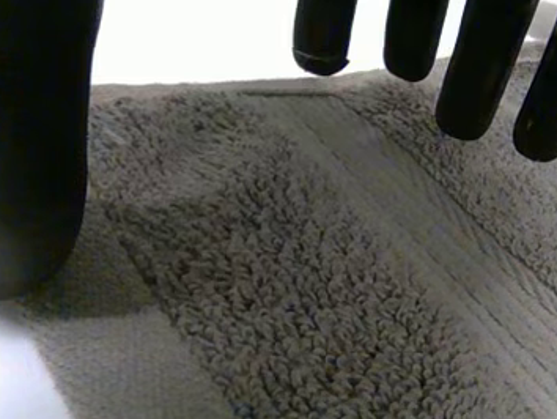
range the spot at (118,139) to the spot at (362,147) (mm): 58
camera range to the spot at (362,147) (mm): 155
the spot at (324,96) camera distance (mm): 168
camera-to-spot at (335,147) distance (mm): 151
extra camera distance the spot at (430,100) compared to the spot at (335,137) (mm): 26
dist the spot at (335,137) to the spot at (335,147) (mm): 4
